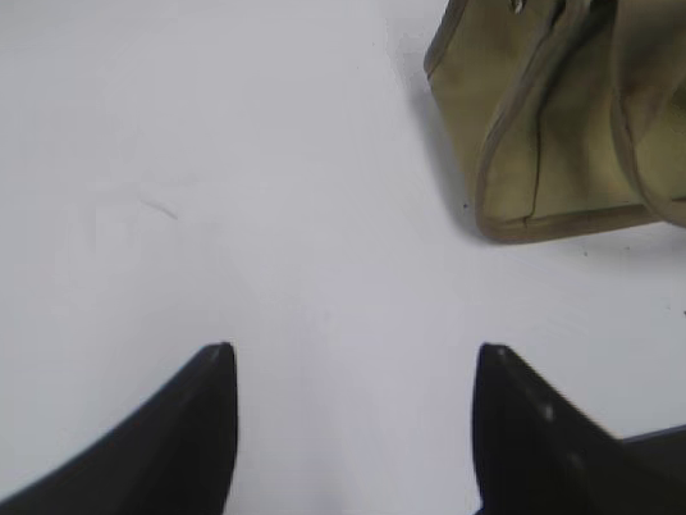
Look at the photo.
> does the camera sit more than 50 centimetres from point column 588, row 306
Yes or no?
no
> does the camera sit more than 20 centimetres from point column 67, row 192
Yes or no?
yes
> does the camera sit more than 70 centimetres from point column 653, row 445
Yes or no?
no
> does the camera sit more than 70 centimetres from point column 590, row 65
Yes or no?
no
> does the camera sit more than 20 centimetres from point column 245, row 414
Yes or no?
yes
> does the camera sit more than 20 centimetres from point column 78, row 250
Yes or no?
yes
